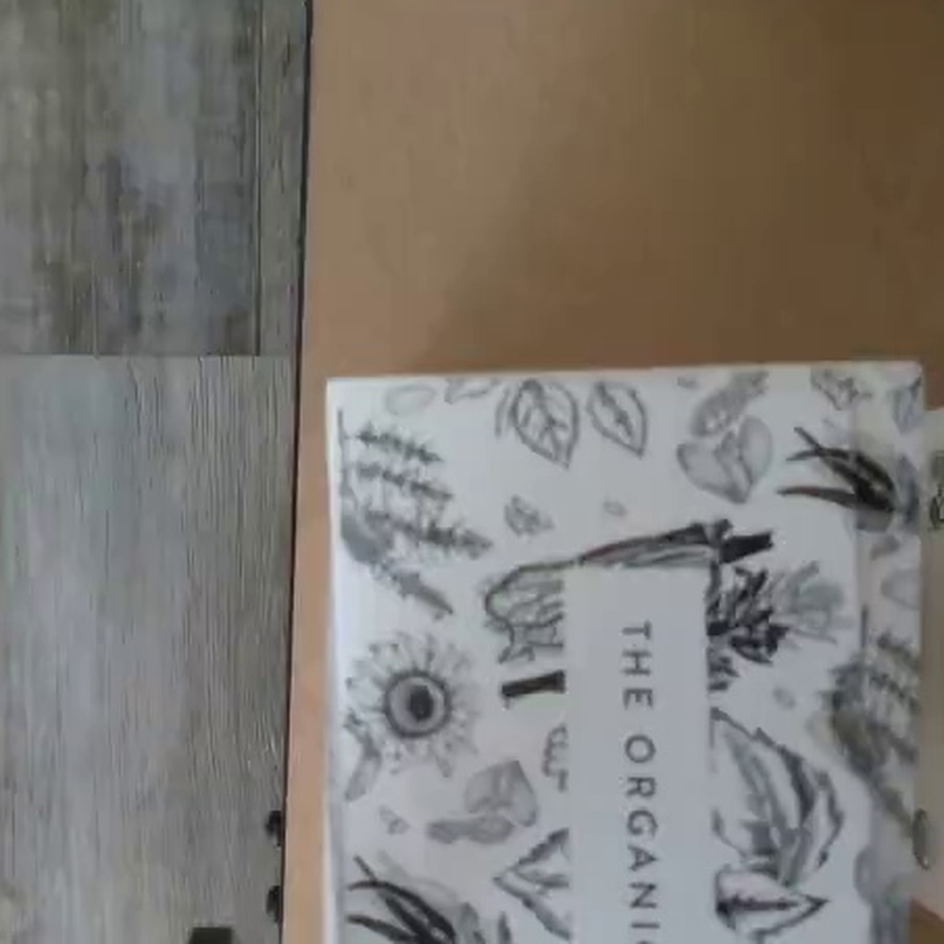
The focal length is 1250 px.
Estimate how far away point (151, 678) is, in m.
0.393
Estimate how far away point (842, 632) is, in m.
0.130
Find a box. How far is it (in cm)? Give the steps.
Position in the image: (626, 590)
Edges: (335, 655), (918, 653)
Span in pixels = sqrt((918 - 335)^2 + (655 - 653)^2) = 583 px
True span ≈ 6.1 cm
Distance = focal length * true span / span in pixels = 1250 * 6.1 / 583 = 13.1 cm
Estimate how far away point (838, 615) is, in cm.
13.0
